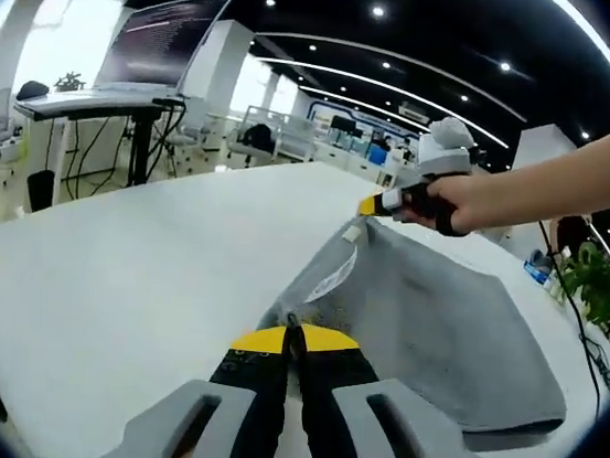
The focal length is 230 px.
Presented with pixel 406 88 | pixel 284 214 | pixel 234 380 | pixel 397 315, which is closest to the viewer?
pixel 234 380

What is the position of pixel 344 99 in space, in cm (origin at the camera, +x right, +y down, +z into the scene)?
(105.0, -336.1, 539.4)

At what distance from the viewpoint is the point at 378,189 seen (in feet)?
2.94

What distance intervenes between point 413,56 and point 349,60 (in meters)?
1.64

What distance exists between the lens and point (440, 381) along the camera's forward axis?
12.1 centimetres

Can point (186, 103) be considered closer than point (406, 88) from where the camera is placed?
Yes

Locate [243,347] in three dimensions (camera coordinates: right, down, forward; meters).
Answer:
(-0.026, 0.050, 0.087)

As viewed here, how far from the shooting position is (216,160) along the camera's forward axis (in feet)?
11.49

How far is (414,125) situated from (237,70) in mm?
4506

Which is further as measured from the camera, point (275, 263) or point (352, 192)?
point (352, 192)

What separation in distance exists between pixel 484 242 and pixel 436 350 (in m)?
0.90

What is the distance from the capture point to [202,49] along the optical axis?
3.08 metres

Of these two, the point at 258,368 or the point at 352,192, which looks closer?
the point at 258,368

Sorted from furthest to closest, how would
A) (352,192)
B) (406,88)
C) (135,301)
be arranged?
(406,88)
(352,192)
(135,301)

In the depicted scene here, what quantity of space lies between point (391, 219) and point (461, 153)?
309 millimetres

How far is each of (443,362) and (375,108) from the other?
634.8cm

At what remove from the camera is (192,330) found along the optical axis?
0.12 meters

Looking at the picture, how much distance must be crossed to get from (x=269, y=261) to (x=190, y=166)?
3168mm

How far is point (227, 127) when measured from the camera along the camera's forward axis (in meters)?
3.46

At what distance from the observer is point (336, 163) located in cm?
273.5

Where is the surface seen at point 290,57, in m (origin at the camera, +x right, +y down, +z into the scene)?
(-0.347, -4.232, 4.671)

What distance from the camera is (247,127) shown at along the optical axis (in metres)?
2.51

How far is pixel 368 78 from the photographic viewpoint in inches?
177.03
